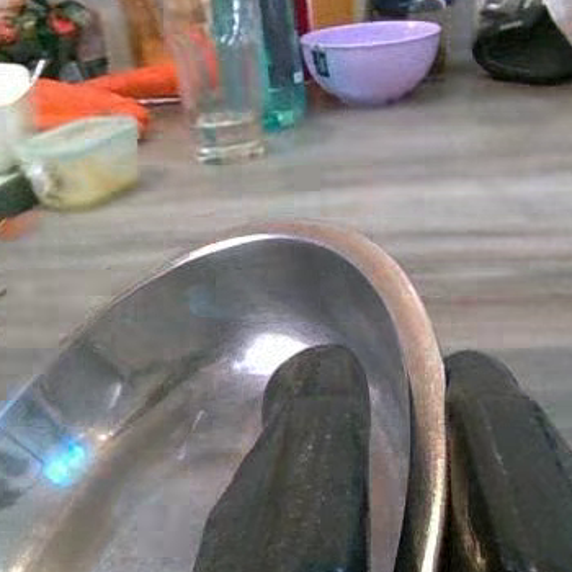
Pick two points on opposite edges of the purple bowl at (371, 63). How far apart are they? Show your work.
Physical span ≈ 11.6 cm
Edge pixels: (308, 63), (430, 63)
Apparent span = 430 - 308 = 122 px
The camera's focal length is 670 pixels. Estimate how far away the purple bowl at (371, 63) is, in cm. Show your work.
Distance from the camera = focal length · physical span / apparent span = 670 · 11.6 / 122 = 63.7 cm
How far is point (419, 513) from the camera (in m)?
0.074
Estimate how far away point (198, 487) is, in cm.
16.9
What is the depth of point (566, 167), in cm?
45.0
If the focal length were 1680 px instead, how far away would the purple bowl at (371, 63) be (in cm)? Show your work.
Distance from the camera = focal length · physical span / apparent span = 1680 · 11.6 / 122 = 159.7 cm
